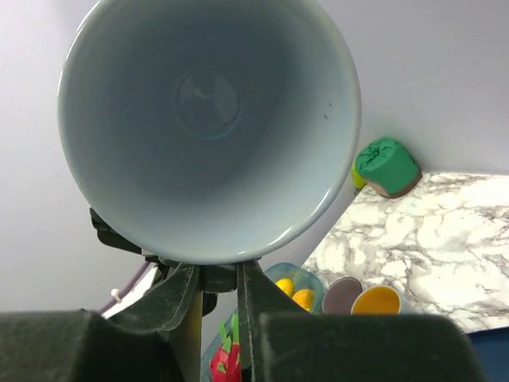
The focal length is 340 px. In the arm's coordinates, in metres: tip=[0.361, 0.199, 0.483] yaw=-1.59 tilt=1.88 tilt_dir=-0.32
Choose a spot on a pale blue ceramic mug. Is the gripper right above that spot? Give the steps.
Pale blue ceramic mug: at (210, 112)
Spot straight below the gripper: below the image
Error right in the image ≈ 0.036 m
Error up in the image ≈ 0.024 m
Image right, in the arm's axes = (cos(yaw), sin(yaw)) = (cos(-1.59), sin(-1.59)) = (-0.019, -1.000)
Image up, in the arm's axes = (-sin(yaw), cos(yaw)) = (1.000, -0.019)
Move = error right * image right + error up * image up = 0.036 * (-0.019, -1.000) + 0.024 * (1.000, -0.019) = (0.023, -0.036) m
New position = tip + move = (0.361, 0.199) + (0.023, -0.036) = (0.384, 0.163) m
Length of the move = sqrt(0.023^2 + (-0.036)^2) = 0.043 m
Lined up (within 0.02 m)? 0.043 >= 0.02, so no
